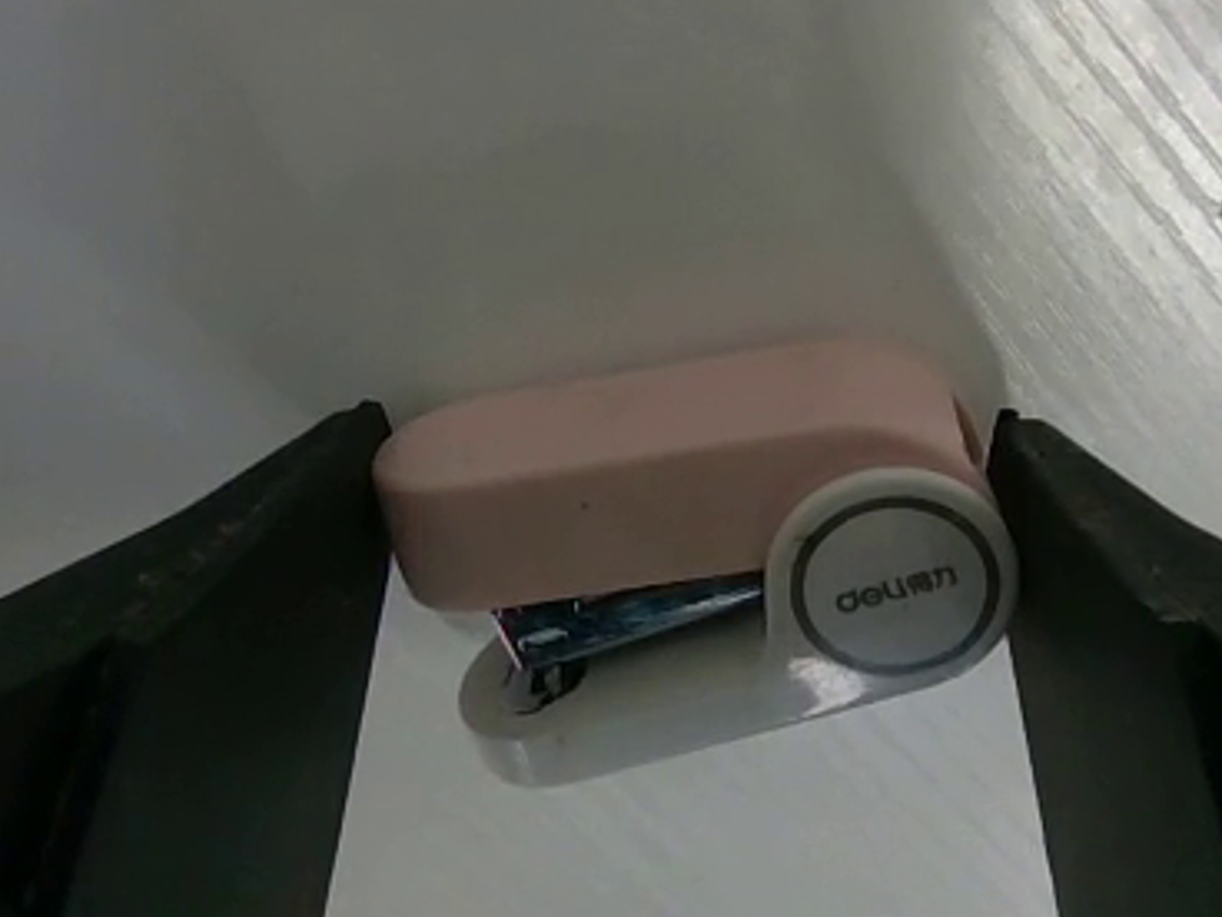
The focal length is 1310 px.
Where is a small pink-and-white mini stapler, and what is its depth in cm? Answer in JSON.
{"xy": [722, 546], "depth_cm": 13.1}
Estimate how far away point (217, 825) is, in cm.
9.8
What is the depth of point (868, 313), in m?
0.15
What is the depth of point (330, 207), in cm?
14.1
